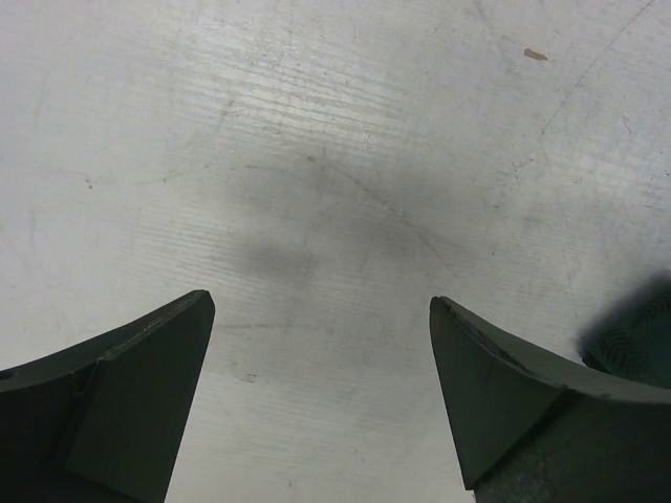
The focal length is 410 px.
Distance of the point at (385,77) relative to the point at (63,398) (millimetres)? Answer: My estimate is 190mm.
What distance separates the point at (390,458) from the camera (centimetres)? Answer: I'd estimate 26.3cm.
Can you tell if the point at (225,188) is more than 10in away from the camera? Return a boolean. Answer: false
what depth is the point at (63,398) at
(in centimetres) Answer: It's 7.0cm away.
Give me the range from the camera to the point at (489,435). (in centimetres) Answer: 9.3cm.
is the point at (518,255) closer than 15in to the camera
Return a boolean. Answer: true
